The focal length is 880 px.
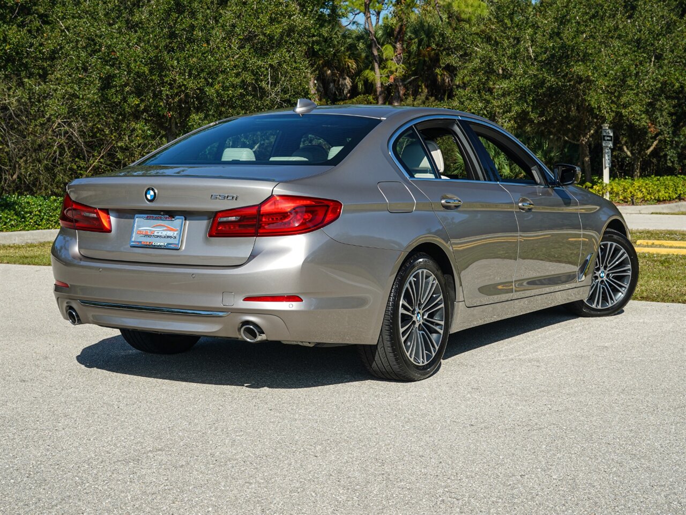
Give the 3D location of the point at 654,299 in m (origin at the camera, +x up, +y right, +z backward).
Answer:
(-0.42, 3.09, -8.77)

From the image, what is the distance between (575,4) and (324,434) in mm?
26512

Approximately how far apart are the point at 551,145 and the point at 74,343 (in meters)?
30.5

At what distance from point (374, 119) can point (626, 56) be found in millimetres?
25149

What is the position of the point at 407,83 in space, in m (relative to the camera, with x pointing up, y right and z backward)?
(9.28, 3.45, -47.16)

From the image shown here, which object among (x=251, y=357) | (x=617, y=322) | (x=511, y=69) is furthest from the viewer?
(x=511, y=69)

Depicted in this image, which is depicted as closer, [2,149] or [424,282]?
[424,282]

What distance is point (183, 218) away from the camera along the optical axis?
4.79m

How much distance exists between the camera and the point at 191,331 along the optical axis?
4797mm

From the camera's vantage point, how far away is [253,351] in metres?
6.32

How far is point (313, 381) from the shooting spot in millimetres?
5418

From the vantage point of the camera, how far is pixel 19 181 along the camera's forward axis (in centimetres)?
2133

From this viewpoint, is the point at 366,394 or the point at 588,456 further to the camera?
the point at 366,394

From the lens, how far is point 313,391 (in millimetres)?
5176

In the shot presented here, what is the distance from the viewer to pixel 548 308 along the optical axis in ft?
27.8

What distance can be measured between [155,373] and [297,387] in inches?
39.8

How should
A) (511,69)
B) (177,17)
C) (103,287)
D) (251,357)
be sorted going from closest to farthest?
(103,287) → (251,357) → (177,17) → (511,69)

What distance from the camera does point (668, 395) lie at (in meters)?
5.08

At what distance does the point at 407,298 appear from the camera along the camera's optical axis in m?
5.31

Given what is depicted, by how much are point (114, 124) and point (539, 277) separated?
1645 centimetres

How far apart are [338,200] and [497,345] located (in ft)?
7.76

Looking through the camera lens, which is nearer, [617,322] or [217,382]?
[217,382]

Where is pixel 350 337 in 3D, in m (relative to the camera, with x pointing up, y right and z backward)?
(-0.45, 0.04, -4.91)
